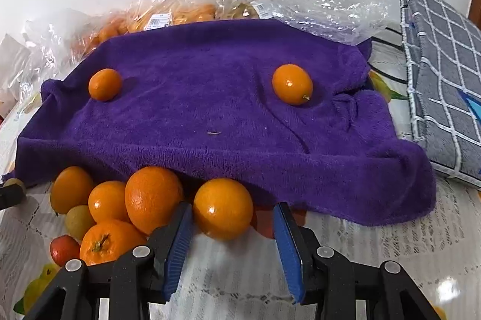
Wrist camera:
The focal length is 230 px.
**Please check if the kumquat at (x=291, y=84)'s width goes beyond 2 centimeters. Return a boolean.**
True

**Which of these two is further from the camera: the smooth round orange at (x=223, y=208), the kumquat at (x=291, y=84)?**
The kumquat lies farther out.

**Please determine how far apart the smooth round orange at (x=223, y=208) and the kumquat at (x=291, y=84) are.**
Somewhere around 4.4 inches.

